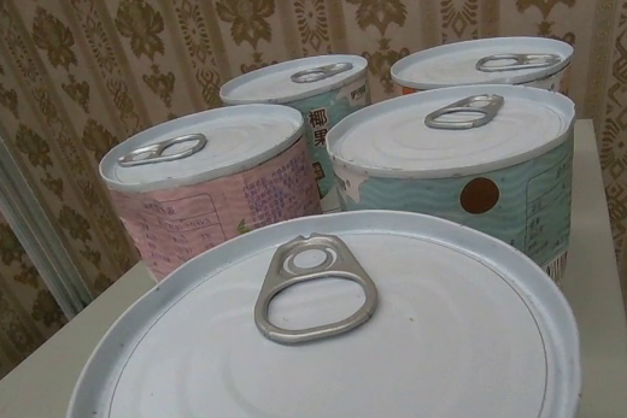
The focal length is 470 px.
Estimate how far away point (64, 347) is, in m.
0.184
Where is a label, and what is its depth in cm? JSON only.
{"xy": [176, 224], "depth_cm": 15.0}
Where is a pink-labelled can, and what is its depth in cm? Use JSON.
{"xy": [205, 177], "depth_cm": 14.3}
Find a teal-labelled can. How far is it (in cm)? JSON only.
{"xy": [476, 155], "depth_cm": 12.0}
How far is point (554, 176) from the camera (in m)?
0.123
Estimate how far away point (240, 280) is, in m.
0.093
